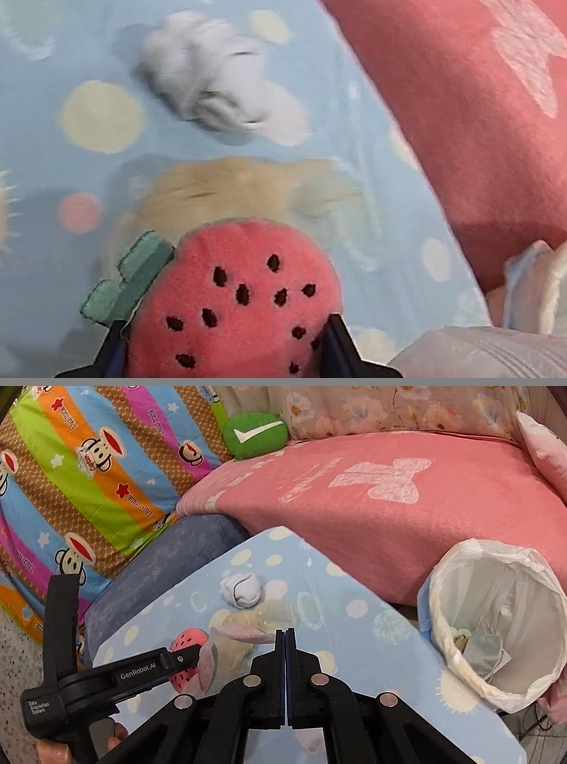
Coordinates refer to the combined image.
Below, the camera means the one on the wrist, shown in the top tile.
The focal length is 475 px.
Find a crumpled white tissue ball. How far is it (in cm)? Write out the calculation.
Location: (216, 80)
Opposite edges: (143, 48), (267, 91)
Apparent span = sqrt((267 - 143)^2 + (91 - 48)^2) = 131 px
Physical span ≈ 6.9 cm
Distance from the camera = focal length * physical span / apparent span = 475 * 6.9 / 131 = 25.0 cm
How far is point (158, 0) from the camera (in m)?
0.29
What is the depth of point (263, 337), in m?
0.11
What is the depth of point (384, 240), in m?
0.28
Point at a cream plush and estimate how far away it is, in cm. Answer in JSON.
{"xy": [246, 187], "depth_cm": 19.1}
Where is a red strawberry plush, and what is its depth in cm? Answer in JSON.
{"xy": [231, 352], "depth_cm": 10.4}
